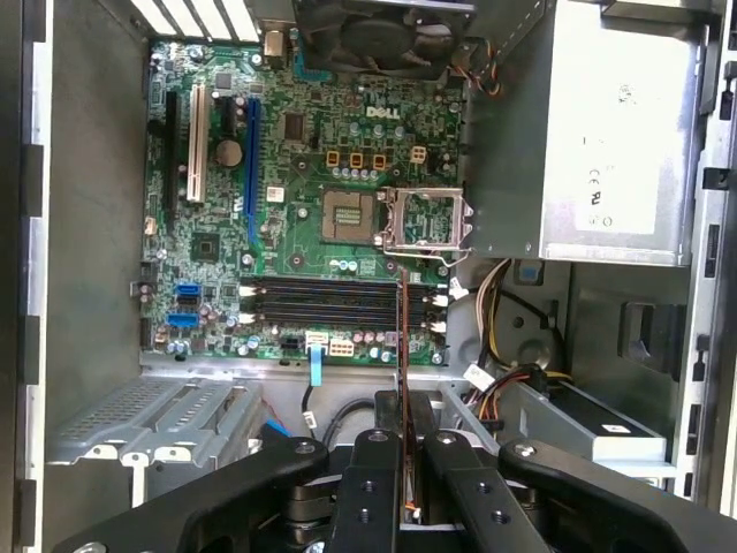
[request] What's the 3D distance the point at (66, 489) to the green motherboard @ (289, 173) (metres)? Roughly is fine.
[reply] Looks like 0.26 metres.
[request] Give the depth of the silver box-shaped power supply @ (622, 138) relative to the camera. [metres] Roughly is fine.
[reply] It's about 0.23 metres away.
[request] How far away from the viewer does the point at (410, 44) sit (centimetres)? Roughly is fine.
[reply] Roughly 27 centimetres.
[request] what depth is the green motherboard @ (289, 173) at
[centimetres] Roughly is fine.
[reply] Its depth is about 36 centimetres.
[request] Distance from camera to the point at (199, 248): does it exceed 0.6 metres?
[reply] No.
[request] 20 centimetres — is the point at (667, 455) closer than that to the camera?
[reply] No.
